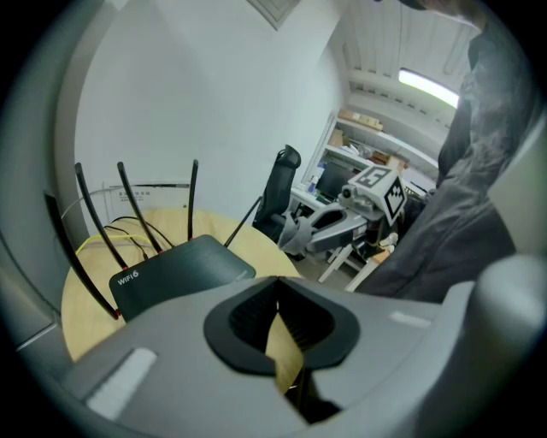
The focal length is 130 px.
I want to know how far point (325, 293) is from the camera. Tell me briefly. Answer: Somewhere near 7.3 centimeters.
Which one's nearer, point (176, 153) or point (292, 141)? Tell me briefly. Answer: Point (176, 153), by the look of it.
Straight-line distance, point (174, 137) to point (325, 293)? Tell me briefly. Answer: roughly 53.6 centimeters
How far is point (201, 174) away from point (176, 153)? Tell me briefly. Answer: The distance is about 12.8 centimeters.
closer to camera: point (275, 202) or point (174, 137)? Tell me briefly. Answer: That's point (174, 137).
